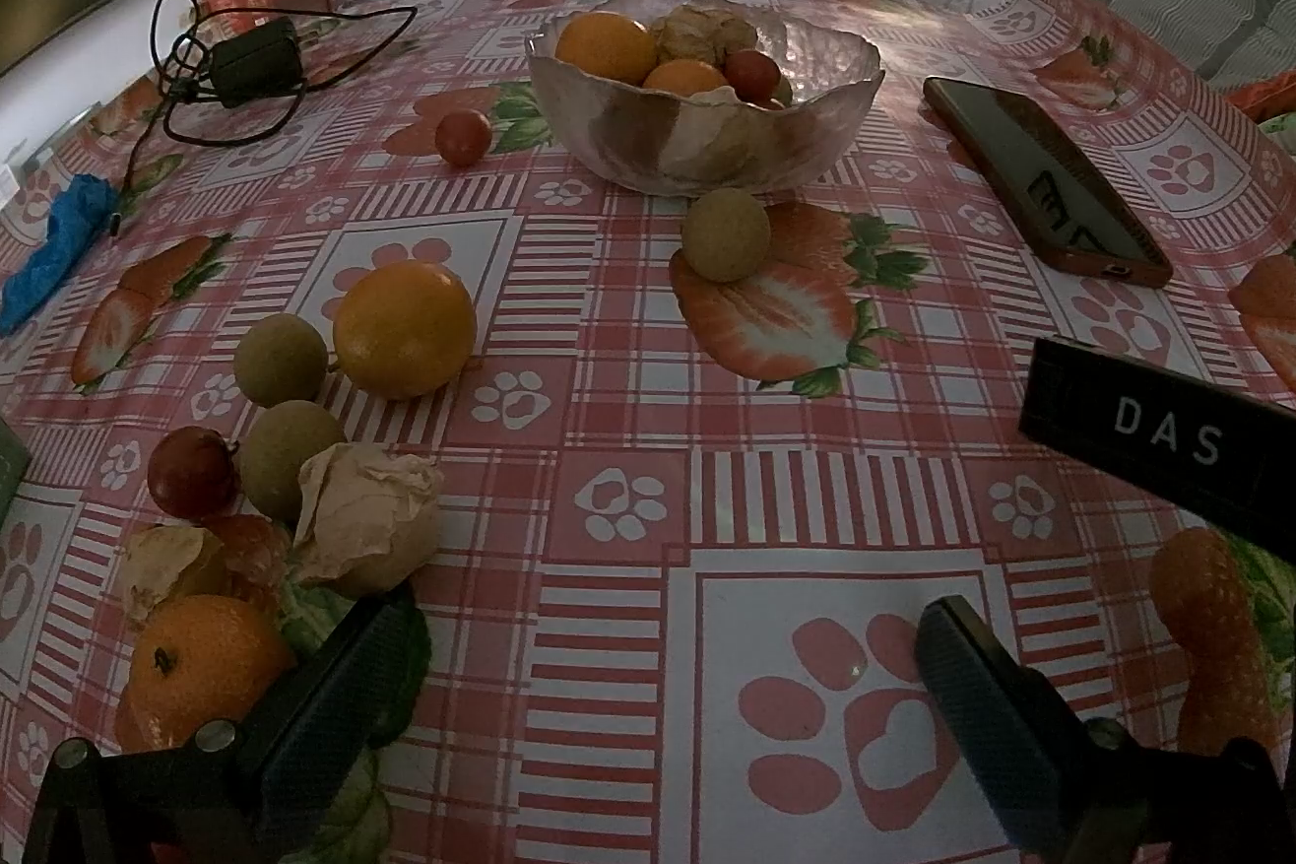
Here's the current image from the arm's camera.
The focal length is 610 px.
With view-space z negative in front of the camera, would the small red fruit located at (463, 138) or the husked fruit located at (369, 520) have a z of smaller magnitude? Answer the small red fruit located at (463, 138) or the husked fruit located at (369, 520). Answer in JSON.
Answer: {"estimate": "the husked fruit"}
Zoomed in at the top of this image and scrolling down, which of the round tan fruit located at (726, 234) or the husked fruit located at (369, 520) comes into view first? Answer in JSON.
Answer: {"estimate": "the round tan fruit"}
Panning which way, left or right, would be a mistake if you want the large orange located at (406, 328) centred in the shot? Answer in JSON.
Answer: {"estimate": "right"}
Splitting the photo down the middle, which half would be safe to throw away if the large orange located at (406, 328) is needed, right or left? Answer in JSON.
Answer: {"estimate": "right"}
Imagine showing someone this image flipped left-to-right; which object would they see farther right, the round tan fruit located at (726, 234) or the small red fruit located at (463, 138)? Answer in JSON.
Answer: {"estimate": "the small red fruit"}
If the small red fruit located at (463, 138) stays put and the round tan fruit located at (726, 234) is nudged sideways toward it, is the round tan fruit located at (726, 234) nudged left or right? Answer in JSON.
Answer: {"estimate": "left"}
